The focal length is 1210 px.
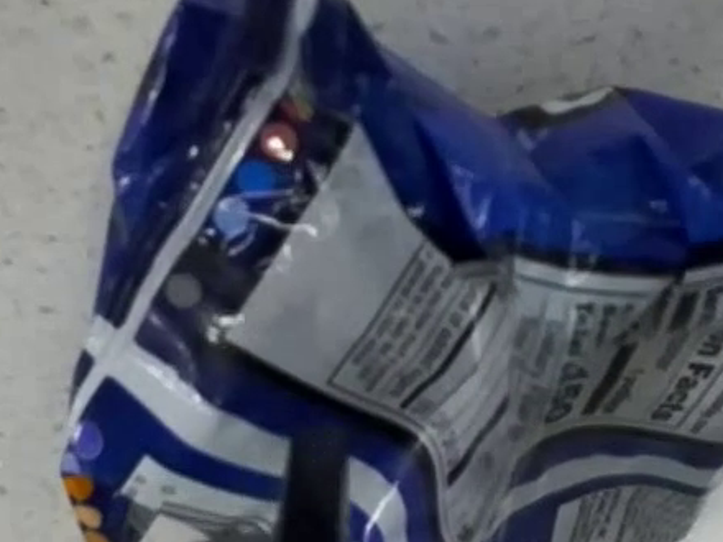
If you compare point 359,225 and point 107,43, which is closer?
point 359,225

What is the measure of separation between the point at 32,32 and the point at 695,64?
0.357 ft

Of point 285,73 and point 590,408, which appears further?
point 590,408

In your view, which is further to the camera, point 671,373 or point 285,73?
point 671,373

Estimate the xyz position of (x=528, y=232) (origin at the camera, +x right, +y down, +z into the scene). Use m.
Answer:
(0.021, -0.005, 0.155)

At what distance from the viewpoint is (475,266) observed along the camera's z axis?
6.14 inches

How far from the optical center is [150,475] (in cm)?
17.0

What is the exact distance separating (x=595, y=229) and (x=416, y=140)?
0.027 m

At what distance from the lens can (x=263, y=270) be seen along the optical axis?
0.504 ft

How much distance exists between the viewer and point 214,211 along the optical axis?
15.4 cm

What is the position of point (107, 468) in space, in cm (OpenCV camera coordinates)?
(-3.6, 2.9, 17.2)

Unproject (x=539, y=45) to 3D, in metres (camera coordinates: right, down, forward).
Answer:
(0.029, -0.037, 0.201)

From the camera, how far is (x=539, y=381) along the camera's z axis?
16.9cm

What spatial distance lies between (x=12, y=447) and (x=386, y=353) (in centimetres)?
11.0

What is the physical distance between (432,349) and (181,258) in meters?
0.035

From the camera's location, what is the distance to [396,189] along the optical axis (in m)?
0.151

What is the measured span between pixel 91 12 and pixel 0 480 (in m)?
0.101

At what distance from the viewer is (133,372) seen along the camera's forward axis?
6.52 inches

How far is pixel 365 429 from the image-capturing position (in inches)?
6.41

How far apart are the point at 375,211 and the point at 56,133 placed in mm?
75

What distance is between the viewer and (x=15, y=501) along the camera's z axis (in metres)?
0.245
